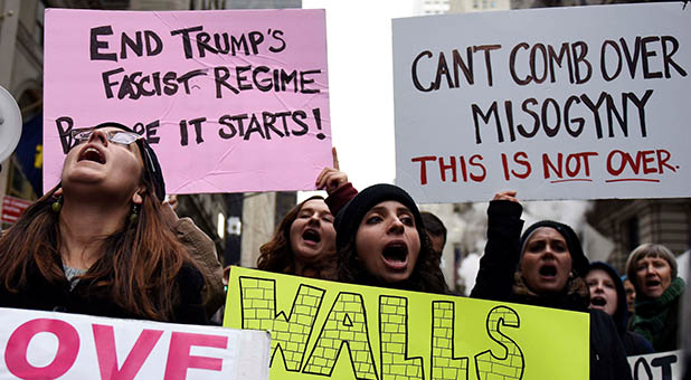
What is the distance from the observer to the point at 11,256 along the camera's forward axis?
210 centimetres

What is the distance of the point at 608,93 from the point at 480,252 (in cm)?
4804

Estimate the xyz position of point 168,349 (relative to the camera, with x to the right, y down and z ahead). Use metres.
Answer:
(-0.49, 0.44, 1.98)

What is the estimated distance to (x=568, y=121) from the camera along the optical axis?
336cm

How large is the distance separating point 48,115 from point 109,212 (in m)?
1.25

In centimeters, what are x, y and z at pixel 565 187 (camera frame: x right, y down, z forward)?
(99, -1, 325)

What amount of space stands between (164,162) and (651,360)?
2456mm

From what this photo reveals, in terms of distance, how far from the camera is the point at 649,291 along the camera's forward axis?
179 inches

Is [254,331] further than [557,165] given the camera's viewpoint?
No

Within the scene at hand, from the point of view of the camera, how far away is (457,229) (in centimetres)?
5972

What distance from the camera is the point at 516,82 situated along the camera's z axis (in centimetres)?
345

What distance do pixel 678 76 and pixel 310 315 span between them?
223 centimetres

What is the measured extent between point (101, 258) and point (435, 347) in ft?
3.55

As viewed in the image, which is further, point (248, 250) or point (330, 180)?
point (248, 250)

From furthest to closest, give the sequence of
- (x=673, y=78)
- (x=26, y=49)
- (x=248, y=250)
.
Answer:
(x=248, y=250) → (x=26, y=49) → (x=673, y=78)

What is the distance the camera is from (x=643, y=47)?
3453 millimetres

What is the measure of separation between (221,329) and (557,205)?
83.4 ft

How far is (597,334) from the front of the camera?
2910mm

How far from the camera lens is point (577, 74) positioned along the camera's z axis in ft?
11.3

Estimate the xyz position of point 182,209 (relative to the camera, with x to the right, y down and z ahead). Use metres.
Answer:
(-4.28, 0.51, 19.00)

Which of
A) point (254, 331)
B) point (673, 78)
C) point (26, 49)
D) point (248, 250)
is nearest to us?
point (254, 331)

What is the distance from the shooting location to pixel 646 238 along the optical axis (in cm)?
2230

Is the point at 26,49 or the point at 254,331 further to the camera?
the point at 26,49
